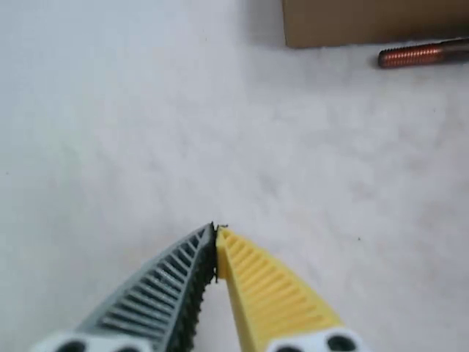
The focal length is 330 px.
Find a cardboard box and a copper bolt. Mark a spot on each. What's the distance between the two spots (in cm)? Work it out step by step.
Cardboard box: pixel (313, 22), depth ≈ 20.0 cm
Copper bolt: pixel (453, 50), depth ≈ 19.2 cm
Difference in the image plane ≈ 8.2 cm
Depth difference = 20.0 - 19.2 = 0.8 cm
Distance = √(difference in the image plane² + depth difference²) = √(8.2² + 0.8²) = 8.2 cm
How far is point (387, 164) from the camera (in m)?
0.188
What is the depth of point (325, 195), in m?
0.191
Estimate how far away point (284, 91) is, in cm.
22.3
